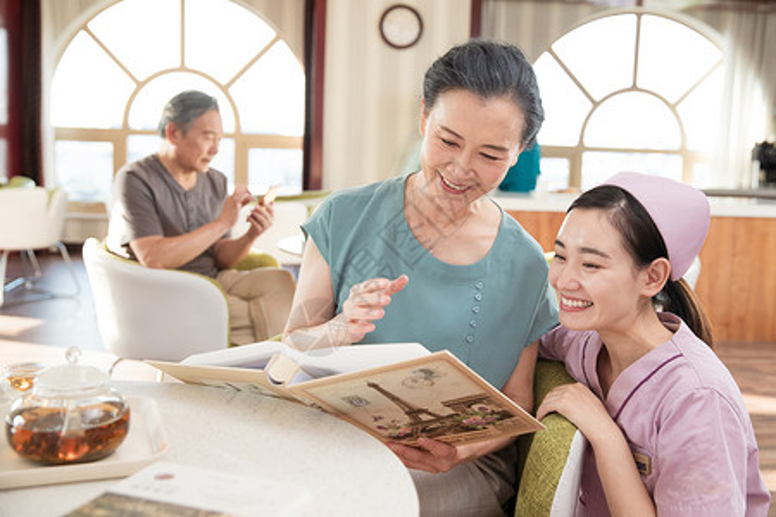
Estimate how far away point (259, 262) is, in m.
3.299
